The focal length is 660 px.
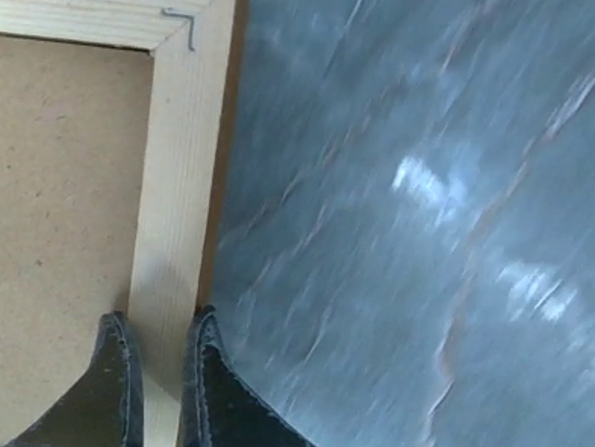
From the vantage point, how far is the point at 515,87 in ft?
0.482

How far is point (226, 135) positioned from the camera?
0.446ft

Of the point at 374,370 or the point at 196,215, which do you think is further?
the point at 374,370

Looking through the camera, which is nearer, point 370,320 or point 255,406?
point 255,406

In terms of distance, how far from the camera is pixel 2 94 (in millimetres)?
139

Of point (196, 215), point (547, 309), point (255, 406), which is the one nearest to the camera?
point (255, 406)

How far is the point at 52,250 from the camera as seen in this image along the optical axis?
0.144 meters

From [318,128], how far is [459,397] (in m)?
0.070

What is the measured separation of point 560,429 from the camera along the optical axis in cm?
15.9

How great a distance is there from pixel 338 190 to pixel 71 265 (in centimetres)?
6.3

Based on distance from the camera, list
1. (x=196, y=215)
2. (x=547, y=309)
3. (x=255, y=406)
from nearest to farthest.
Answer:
(x=255, y=406), (x=196, y=215), (x=547, y=309)

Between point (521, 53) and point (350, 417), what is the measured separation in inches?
3.47

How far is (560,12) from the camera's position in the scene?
14.4 cm

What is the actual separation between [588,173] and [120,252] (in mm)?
100

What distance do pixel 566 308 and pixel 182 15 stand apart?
0.338 ft

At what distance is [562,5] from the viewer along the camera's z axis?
0.144 metres

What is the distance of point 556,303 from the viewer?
6.07 inches

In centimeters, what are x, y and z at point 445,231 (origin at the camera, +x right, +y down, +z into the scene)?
(3.1, 0.2, 15.2)

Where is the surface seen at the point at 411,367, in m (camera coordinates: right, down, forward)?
(0.025, 0.033, 0.157)

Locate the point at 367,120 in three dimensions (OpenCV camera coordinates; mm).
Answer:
(14, -22, 148)

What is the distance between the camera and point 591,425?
159 millimetres

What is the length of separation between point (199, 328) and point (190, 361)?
0.017 metres
